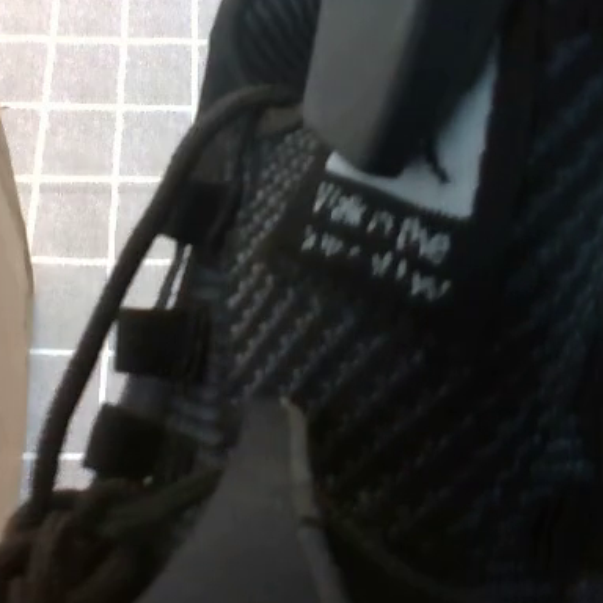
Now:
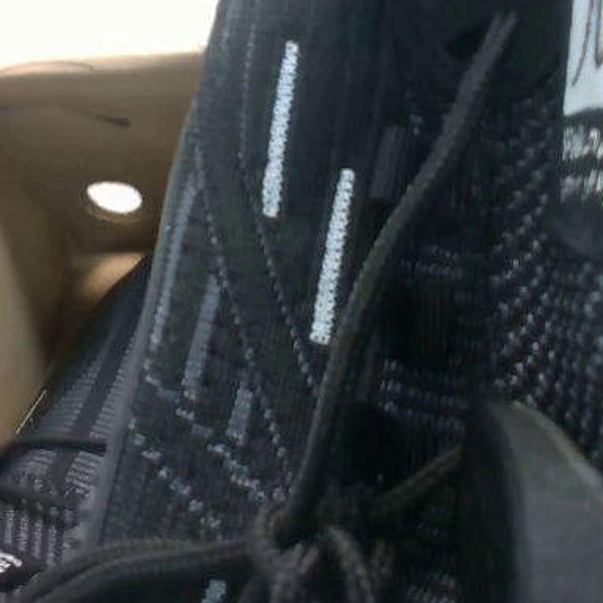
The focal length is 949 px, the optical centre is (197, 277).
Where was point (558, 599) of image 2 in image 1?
on the gripper
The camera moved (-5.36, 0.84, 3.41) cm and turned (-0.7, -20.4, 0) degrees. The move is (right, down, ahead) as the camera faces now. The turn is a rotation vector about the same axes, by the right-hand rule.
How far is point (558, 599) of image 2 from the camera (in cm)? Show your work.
Same point in image 1: it moves with the camera, so can't triangulate
Estimated depth ≈ 6.8 cm
